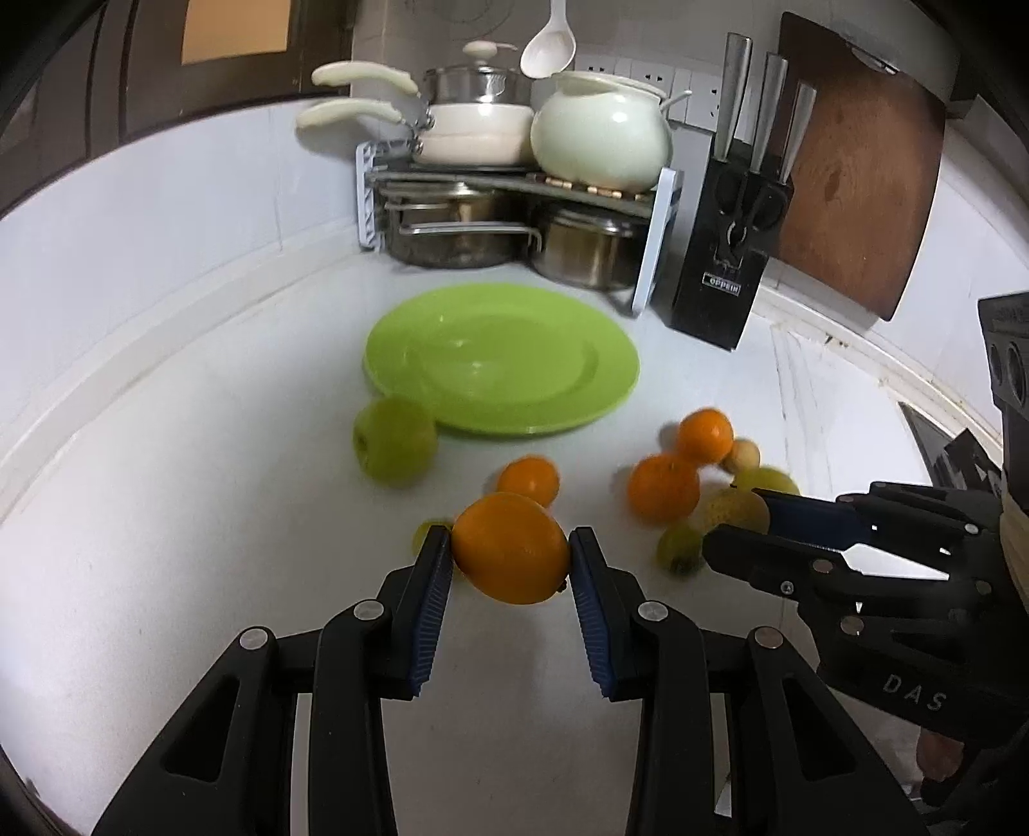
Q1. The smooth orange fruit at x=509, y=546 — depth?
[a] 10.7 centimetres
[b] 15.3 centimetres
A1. [a] 10.7 centimetres

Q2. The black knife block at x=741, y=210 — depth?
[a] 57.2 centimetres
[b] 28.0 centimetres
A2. [b] 28.0 centimetres

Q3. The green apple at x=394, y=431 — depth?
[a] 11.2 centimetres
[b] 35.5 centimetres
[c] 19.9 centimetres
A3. [c] 19.9 centimetres

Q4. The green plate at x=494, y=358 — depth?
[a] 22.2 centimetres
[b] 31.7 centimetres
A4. [b] 31.7 centimetres

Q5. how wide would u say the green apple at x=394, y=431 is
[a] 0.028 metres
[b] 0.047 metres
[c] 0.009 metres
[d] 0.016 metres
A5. [b] 0.047 metres

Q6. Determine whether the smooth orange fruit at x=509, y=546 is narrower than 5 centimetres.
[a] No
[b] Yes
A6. [b] Yes

